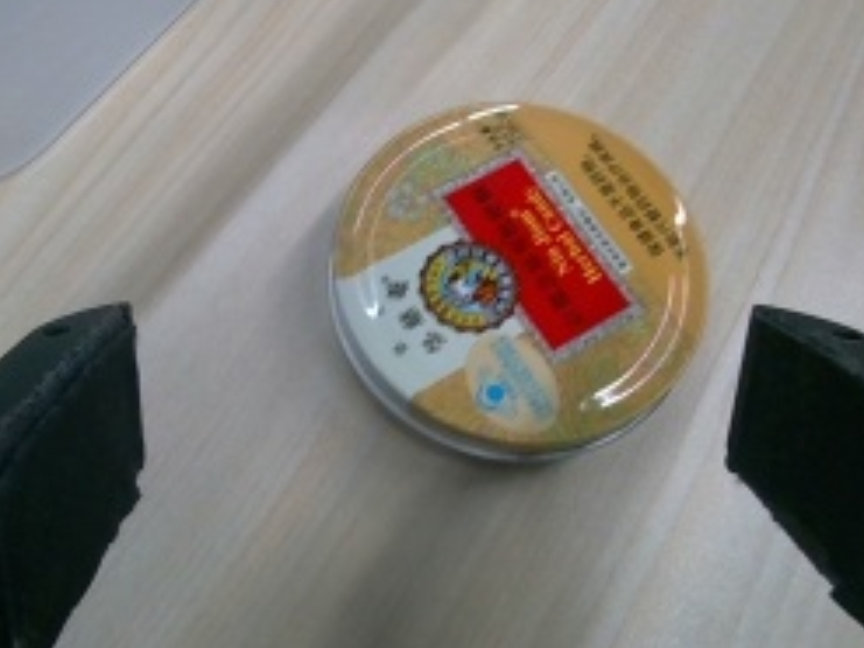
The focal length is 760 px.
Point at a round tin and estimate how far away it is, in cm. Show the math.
Position in the image: (515, 267)
Opposite edges: (334, 281), (704, 281)
Apparent size = 704 - 334 = 370 px
Actual size ~ 6.9 cm
Depth = focal length * actual size / apparent size = 760 * 6.9 / 370 = 14.2 cm
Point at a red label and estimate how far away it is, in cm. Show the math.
Position in the image: (508, 211)
Opposite edges: (479, 177), (593, 329)
Apparent size = sqrt((593 - 479)**2 + (329 - 177)**2) = 190 px
Actual size ~ 3.6 cm
Depth = focal length * actual size / apparent size = 760 * 3.6 / 190 = 14.4 cm
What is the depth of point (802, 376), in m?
0.082
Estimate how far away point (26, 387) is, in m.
0.074
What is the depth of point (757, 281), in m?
0.167
